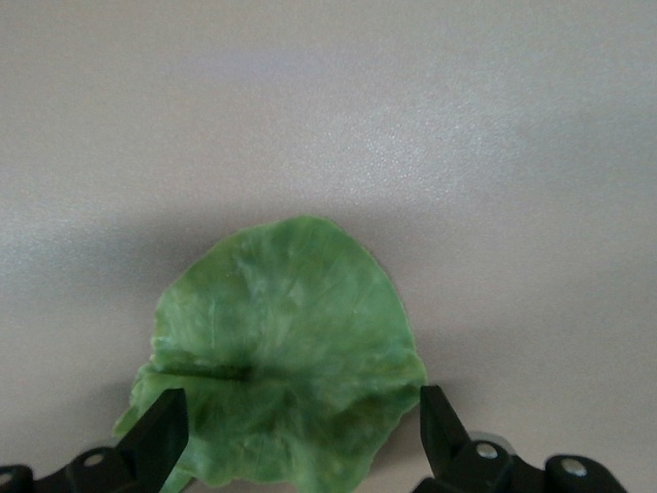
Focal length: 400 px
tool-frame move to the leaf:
Left by 0.7 centimetres; up by 2.6 centimetres; back by 0.7 centimetres.
